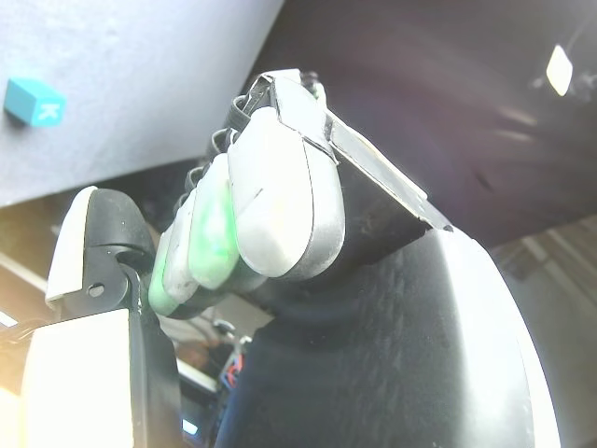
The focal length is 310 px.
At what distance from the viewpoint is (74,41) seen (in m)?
0.289

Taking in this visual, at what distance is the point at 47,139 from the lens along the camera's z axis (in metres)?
0.326

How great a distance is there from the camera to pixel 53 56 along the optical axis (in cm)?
27.9

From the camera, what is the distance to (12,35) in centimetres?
23.6

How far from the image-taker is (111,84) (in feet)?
1.196

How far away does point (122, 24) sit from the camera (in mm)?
329

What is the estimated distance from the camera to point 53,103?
10.70 inches

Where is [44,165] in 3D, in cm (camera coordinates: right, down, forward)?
(-31.2, -8.3, 34.2)

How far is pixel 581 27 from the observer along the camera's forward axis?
58.6 cm

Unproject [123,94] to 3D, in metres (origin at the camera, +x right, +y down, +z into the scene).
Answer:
(-0.253, -0.186, 0.394)

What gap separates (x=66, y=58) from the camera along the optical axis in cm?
29.2
